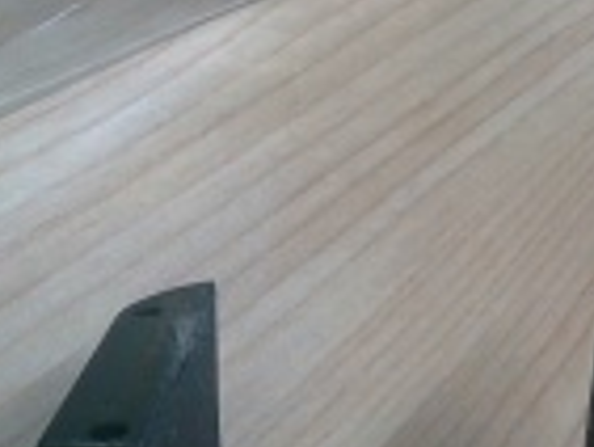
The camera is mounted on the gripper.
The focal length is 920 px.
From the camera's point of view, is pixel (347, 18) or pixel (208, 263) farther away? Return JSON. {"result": "pixel (347, 18)"}
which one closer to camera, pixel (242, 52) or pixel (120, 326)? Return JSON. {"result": "pixel (120, 326)"}
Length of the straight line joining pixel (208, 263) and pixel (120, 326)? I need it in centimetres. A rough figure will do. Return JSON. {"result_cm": 4}
